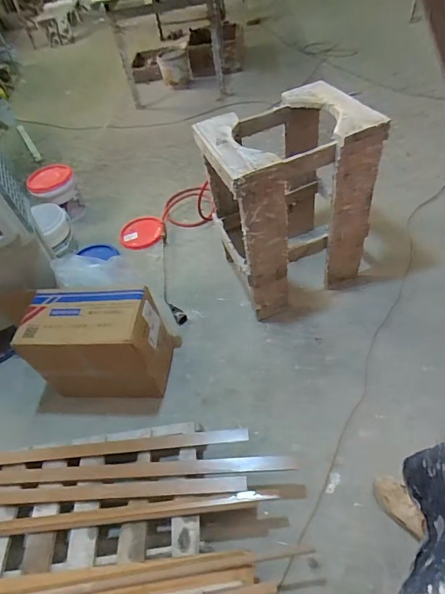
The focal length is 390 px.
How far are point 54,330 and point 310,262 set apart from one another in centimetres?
142.2

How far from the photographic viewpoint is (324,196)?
76.45 inches

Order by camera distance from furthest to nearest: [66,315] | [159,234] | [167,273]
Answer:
[159,234]
[167,273]
[66,315]

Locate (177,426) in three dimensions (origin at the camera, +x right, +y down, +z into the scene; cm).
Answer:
(-15.4, 44.1, 132.9)

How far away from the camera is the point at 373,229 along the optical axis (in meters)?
2.119

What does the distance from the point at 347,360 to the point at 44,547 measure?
1.199m

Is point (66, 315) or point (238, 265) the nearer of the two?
point (66, 315)

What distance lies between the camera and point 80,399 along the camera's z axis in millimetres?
1561

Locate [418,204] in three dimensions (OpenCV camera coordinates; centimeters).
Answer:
(107.9, -51.1, 214.2)

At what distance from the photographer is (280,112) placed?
1474mm

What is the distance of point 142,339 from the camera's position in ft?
4.271

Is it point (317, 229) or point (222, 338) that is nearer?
point (222, 338)

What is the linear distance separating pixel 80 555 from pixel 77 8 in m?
2.730

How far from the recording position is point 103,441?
4.272 feet

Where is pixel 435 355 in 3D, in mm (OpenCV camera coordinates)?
(838, 232, 1533)

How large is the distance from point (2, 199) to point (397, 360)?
1.578 meters

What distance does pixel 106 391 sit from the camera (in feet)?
5.068

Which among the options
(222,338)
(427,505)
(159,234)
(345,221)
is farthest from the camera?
(159,234)

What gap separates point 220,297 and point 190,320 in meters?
0.196

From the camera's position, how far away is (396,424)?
136.8cm

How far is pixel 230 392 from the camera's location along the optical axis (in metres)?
1.527

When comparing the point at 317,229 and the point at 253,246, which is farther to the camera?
the point at 317,229

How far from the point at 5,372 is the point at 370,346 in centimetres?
156.3
